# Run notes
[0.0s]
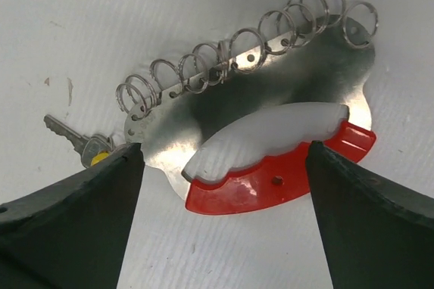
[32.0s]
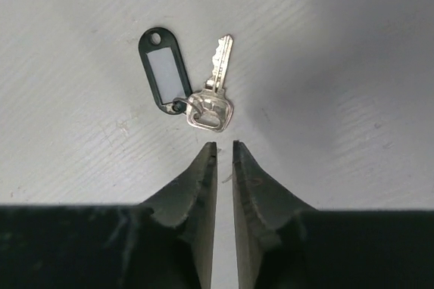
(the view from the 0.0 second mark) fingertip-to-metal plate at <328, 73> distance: 73 mm.
